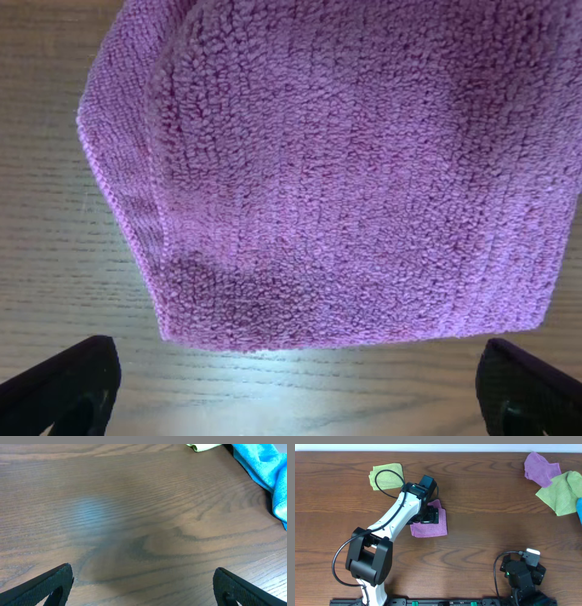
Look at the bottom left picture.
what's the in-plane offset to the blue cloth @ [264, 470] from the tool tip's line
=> Right 0.266 metres / up 0.047 metres
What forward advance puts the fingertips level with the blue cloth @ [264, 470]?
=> 0.266 metres
